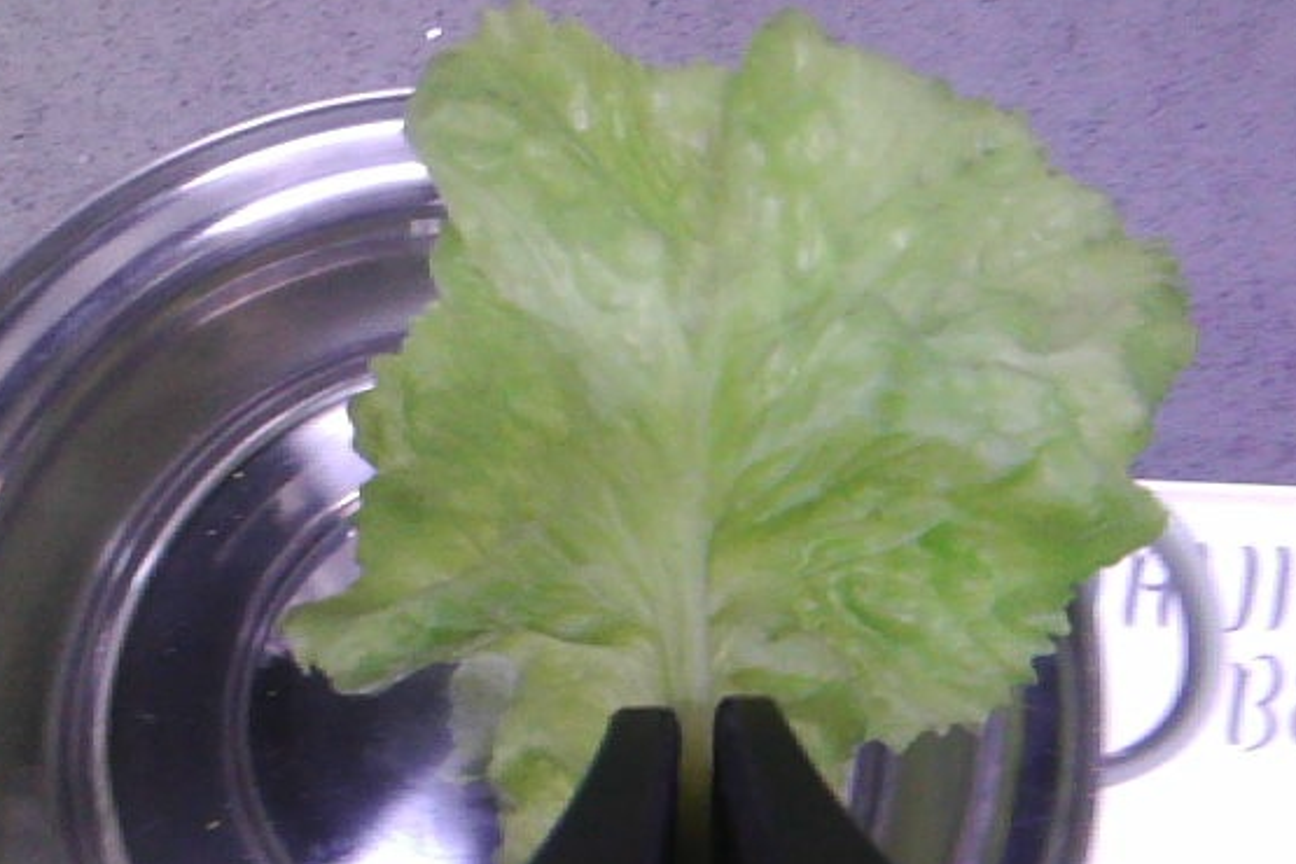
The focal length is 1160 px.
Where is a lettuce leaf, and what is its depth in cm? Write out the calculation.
Pixel: (739, 421)
Edges: (376, 374), (1117, 559)
Apparent span = sqrt((1117 - 376)^2 + (559 - 374)^2) = 764 px
Actual span: about 9.9 cm
Distance = focal length * actual span / apparent span = 1160 * 9.9 / 764 = 15.0 cm
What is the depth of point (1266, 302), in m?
0.43
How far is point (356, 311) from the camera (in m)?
0.28
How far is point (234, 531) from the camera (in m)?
0.29
